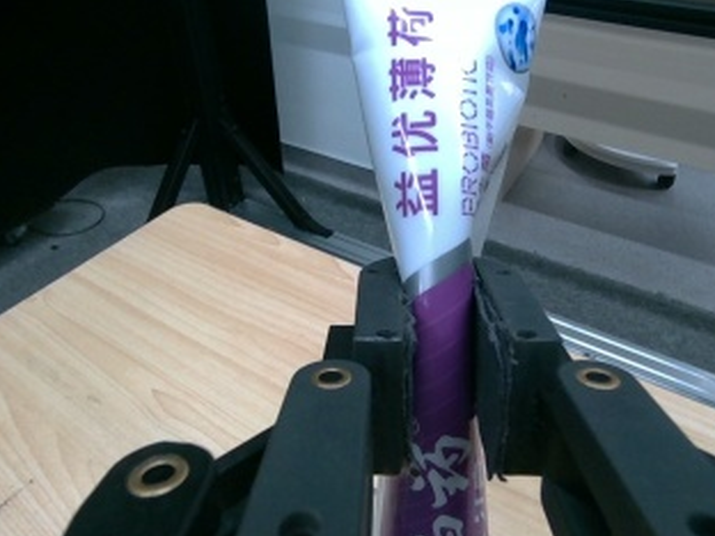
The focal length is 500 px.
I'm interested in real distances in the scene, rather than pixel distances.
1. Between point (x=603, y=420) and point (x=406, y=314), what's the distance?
Best guess: 0.036 meters.
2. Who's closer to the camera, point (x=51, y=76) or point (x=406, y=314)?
Point (x=406, y=314), I think.
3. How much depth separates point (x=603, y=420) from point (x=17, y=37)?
Something like 1.086 meters.
